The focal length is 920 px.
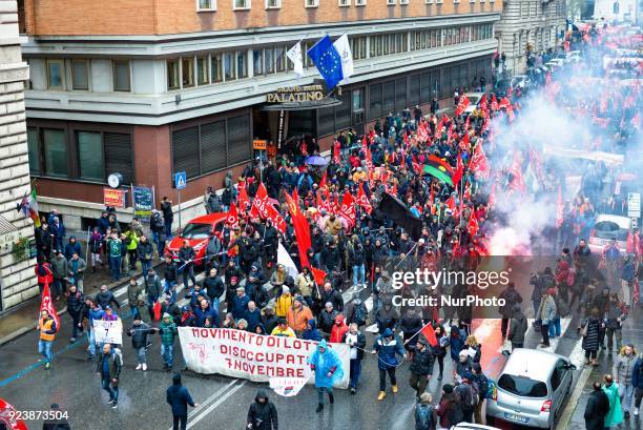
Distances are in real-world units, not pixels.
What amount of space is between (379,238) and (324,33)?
19385 mm

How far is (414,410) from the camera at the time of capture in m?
17.3

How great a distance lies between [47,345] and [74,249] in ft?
19.5

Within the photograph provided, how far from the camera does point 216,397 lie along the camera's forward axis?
59.1 ft

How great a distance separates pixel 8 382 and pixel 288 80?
23161 mm

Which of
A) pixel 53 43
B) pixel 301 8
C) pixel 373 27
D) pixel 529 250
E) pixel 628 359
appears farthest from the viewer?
pixel 373 27

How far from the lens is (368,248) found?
82.2 ft

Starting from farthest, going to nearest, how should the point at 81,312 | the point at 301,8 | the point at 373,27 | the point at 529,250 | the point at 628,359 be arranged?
the point at 373,27, the point at 301,8, the point at 529,250, the point at 81,312, the point at 628,359

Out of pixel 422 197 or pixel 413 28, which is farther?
pixel 413 28

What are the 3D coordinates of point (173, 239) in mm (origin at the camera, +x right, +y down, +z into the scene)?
(-4458, 730, 27719)

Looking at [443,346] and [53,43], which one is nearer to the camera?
[443,346]

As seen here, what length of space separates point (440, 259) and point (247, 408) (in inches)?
341

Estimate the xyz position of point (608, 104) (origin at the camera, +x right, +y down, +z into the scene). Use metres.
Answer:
(15.12, -5.80, 48.28)

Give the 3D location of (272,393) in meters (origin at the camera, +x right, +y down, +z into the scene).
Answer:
(-0.97, 3.54, 18.17)

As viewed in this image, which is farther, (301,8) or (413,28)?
(413,28)

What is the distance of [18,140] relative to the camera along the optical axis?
24375 mm

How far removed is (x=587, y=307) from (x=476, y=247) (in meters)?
4.49

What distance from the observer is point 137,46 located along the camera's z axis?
30.7 m

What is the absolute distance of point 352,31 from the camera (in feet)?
149

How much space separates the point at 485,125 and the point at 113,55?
19.4 meters

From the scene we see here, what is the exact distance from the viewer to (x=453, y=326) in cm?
1873

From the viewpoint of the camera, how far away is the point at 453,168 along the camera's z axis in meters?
32.7

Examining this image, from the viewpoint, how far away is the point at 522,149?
36688 millimetres
